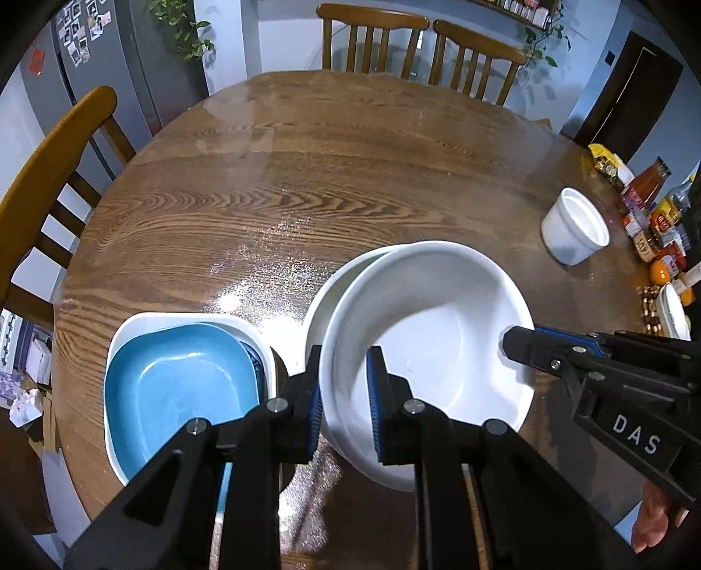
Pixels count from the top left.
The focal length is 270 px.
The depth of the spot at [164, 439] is 0.134 meters.
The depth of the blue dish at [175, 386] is 0.149 meters.
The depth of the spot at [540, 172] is 0.333 meters.
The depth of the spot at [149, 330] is 0.150 meters.
